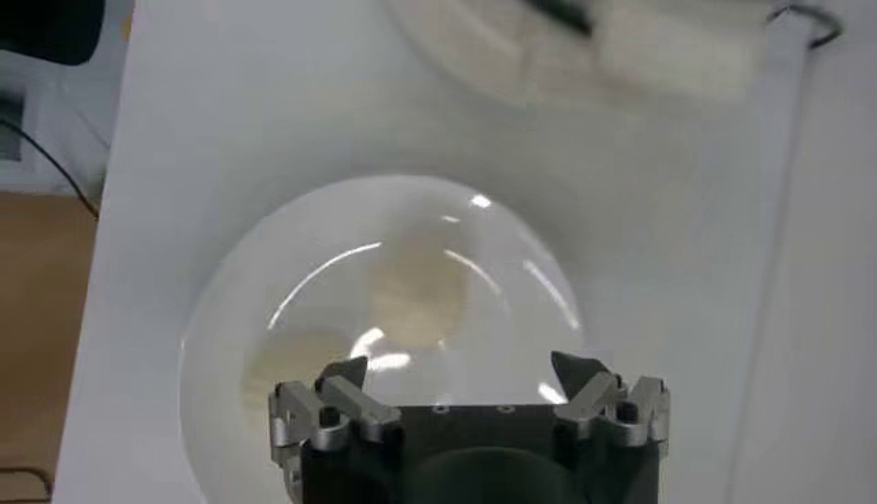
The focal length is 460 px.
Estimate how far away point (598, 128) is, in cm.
40.3
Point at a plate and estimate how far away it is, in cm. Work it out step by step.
Position in the image: (393, 270)
Edge pixels: (180, 390), (551, 254)
Apparent span = √((551 − 180)² + (390 − 254)²) = 395 px
Actual span ≈ 29.2 cm
Depth = focal length × actual span ÷ apparent span = 460 × 29.2 ÷ 395 = 34.0 cm
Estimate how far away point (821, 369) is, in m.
0.45
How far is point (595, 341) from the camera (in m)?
0.41
